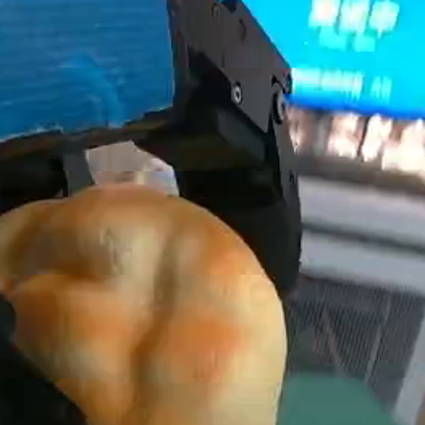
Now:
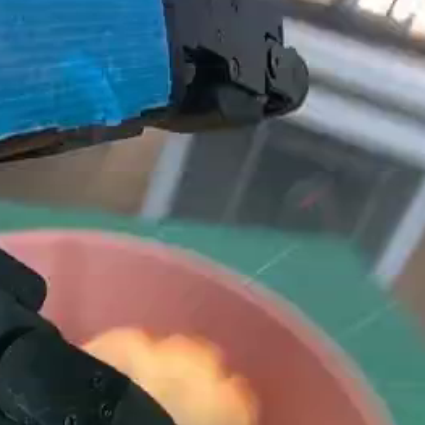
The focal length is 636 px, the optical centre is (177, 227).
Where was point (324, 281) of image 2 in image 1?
[334, 421]
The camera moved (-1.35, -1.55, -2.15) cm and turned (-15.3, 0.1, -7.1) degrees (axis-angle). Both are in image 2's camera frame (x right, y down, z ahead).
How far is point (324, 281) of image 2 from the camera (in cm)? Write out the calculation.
Match in image 1: (334, 421)
Lens distortion: small
With the camera's turn undone = (334, 421) rotated by (15.3, -0.1, 7.1) degrees = (312, 263)
Shift in y = 263 - 281 = -18 px
Pixels from centre = 263 - 227 = 36 px
Depth = (focal length * move down - pixels from centre * move ahead) / shift = (636 * (-1.55) - 36 * (-2.15)) / (-18) = (-985.8 - (-77.4)) / (-18) = -908.4 / (-18) = 50.5 cm
